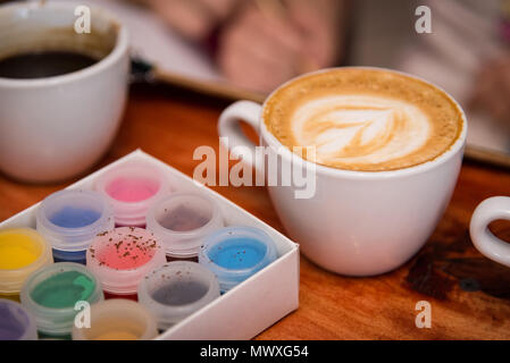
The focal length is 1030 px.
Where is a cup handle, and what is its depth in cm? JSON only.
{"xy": [235, 129], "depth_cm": 48.5}
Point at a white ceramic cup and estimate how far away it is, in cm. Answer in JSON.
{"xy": [354, 203], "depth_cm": 41.8}
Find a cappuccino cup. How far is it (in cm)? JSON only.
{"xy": [357, 162], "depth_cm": 42.5}
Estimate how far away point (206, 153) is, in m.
0.536
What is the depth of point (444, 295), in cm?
44.9
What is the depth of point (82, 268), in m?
0.423
